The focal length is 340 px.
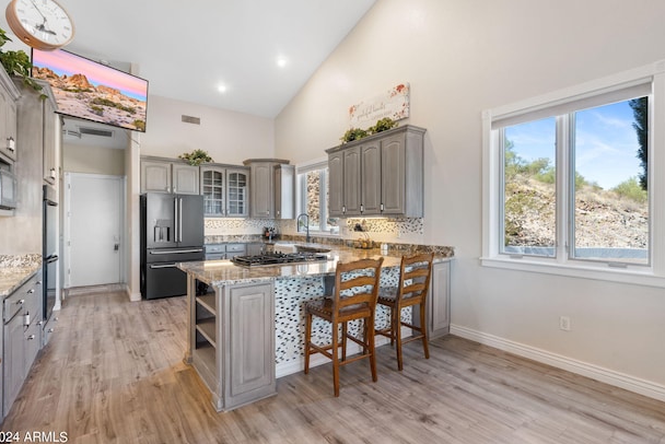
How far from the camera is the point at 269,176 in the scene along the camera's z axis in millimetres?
6525

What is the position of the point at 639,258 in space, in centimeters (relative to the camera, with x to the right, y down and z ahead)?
(235, 28, 254)

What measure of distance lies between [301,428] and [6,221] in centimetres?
298

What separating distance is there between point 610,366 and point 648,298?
0.62 m

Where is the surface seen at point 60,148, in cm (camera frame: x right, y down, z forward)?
(-405, -110, 514)

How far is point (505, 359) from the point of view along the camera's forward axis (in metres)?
3.06

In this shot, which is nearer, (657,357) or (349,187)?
(657,357)

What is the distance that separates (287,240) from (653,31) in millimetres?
5639

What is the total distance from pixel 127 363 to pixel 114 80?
3.75 meters

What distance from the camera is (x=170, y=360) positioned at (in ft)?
10.2

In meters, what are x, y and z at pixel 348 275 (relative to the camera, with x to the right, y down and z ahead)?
(0.14, 0.46, 2.92)

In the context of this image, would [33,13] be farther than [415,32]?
No

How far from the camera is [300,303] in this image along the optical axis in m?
2.92

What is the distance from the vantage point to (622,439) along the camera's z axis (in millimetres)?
1929

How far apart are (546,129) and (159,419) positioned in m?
3.85

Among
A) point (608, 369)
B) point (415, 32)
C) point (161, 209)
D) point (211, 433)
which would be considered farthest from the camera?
point (161, 209)

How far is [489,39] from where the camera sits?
11.0 ft

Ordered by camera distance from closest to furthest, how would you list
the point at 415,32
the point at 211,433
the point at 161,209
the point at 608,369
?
the point at 211,433, the point at 608,369, the point at 415,32, the point at 161,209

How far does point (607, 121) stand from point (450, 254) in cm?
181

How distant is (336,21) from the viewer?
4.88 m

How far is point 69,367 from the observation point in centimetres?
296

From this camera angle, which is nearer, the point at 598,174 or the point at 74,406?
the point at 74,406

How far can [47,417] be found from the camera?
2197 mm
